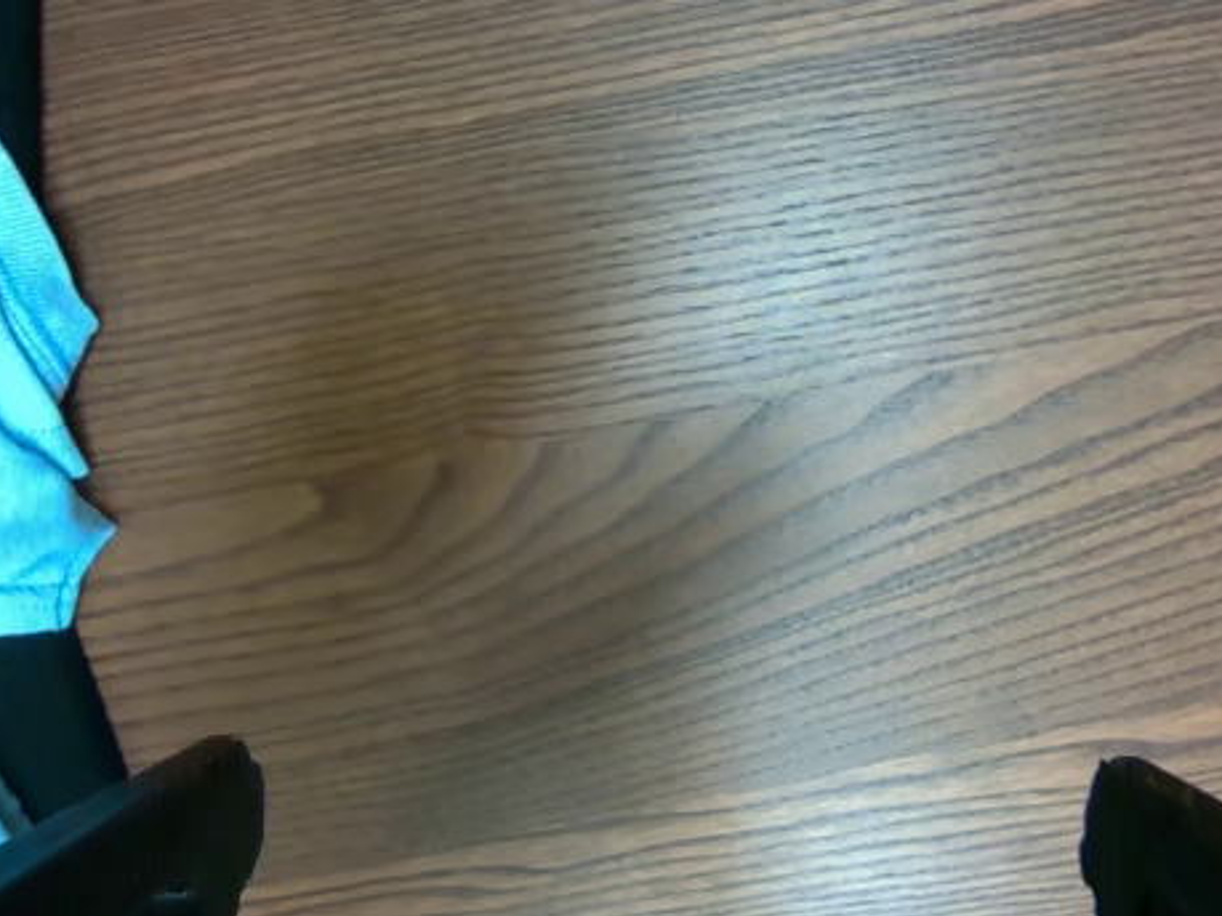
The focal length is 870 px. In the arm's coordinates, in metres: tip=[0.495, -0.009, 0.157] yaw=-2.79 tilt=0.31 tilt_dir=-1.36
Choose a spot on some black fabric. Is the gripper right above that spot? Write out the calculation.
Black fabric: pixel (46, 733)
Going straight down, the gripper lands at: (652, 514)
Gap right in the image ≈ -0.177 m
Gap up in the image ≈ -0.065 m
Image right, in the arm's axes = (cos(yaw), sin(yaw)) = (cos(-2.79), sin(-2.79)) = (-0.939, -0.344)
Image up, in the arm's axes = (-sin(yaw), cos(yaw)) = (0.344, -0.939)
Move = gap right × image right + gap up × image up = -0.177 × (-0.939, -0.344) + (-0.065) × (0.344, -0.939) = (0.144, 0.122) m
New position = tip + move = (0.495, -0.009) + (0.144, 0.122) = (0.639, 0.113) m
Distance to move = √(0.144² + 0.122²) = 0.189 m
Lined up (within 0.02 m)? 0.189 ≥ 0.02, so no
